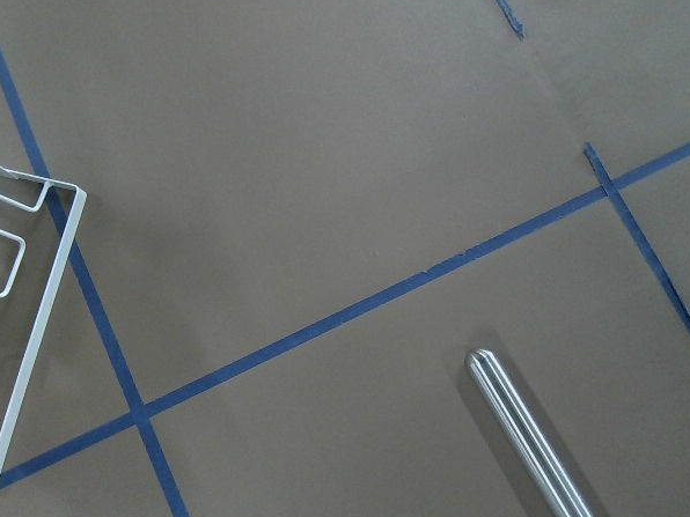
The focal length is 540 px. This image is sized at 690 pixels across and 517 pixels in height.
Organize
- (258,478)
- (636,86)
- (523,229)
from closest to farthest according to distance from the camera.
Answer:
1. (258,478)
2. (523,229)
3. (636,86)

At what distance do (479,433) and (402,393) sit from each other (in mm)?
63

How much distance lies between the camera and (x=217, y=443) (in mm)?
385

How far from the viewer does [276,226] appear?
42.0cm

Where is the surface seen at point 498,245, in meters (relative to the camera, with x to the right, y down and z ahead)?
(0.120, -0.010, 0.422)

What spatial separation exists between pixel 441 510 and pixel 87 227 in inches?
13.28

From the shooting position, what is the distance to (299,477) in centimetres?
38.2

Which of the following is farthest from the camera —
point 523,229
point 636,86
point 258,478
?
point 636,86

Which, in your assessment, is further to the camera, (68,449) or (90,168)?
(90,168)

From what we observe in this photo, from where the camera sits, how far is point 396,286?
0.413 meters

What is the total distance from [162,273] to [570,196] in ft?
1.069

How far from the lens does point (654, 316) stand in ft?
1.355

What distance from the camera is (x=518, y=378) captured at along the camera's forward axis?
40.0 cm

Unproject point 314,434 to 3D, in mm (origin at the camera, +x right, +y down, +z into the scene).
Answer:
(-22, 128, 388)

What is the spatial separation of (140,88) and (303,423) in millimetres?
296

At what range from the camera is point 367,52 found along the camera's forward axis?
1.488 ft

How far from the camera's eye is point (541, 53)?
1.502 ft

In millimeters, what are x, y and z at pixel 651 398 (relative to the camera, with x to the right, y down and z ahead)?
(230, 105, 400)

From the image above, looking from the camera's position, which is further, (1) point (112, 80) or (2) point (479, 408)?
(1) point (112, 80)

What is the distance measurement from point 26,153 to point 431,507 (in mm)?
409

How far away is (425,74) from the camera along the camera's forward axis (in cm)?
45.1

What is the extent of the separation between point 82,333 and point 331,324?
0.184 meters
